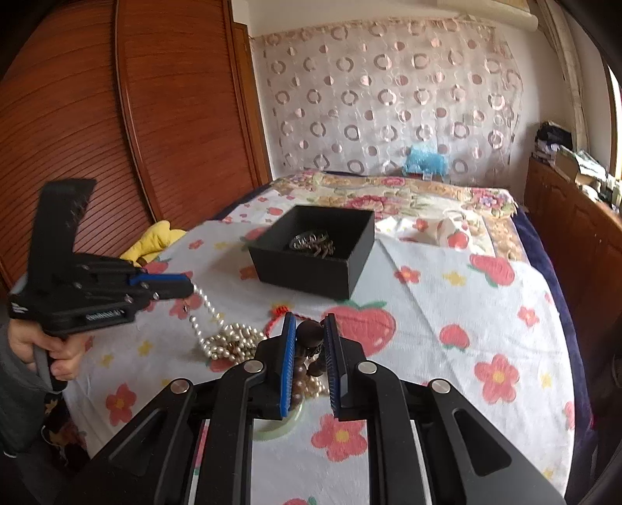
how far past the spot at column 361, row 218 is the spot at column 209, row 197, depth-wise approximately 30.4 inches
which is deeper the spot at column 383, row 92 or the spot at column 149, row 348 the spot at column 383, row 92
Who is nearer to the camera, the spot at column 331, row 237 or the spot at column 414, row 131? the spot at column 331, row 237
